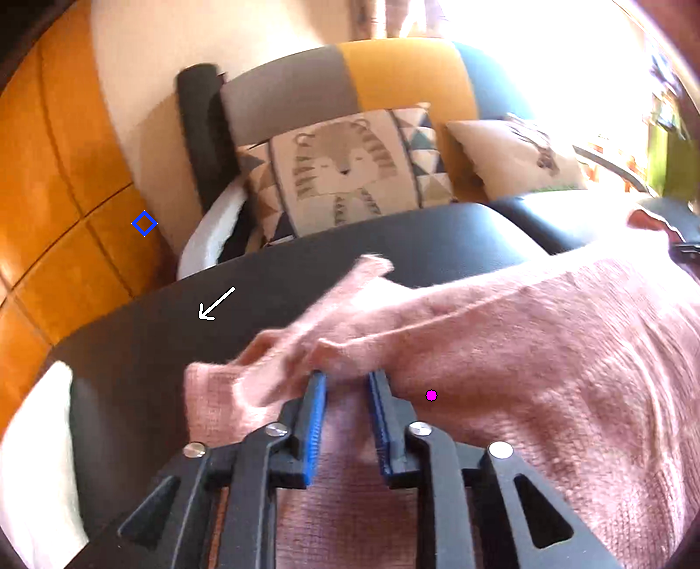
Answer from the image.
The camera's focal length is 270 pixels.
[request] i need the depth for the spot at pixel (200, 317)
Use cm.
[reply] It's 23.4 cm away.
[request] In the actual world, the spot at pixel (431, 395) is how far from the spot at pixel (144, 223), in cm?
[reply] 123.1 cm
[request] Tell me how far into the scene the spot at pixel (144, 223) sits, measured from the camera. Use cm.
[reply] Its depth is about 86.9 cm.
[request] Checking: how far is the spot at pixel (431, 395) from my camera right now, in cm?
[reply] The camera is 10.2 cm from the spot at pixel (431, 395).
